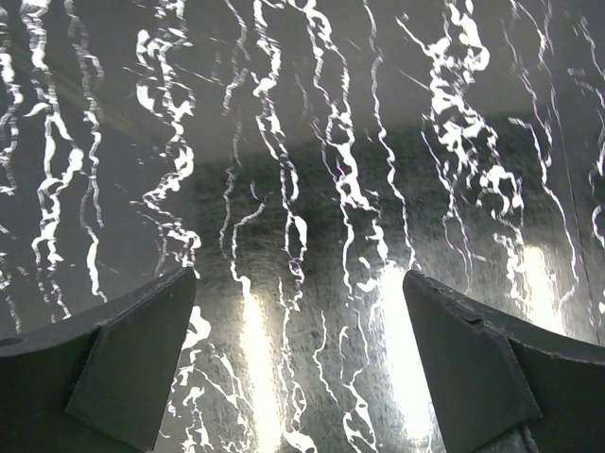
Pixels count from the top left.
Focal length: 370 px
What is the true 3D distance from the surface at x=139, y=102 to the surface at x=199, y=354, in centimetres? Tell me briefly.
They're about 24.3 centimeters apart.
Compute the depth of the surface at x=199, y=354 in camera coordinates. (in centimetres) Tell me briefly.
Close to 33.4 centimeters.
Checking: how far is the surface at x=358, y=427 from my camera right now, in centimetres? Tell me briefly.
Roughly 32.4 centimeters from the viewpoint.
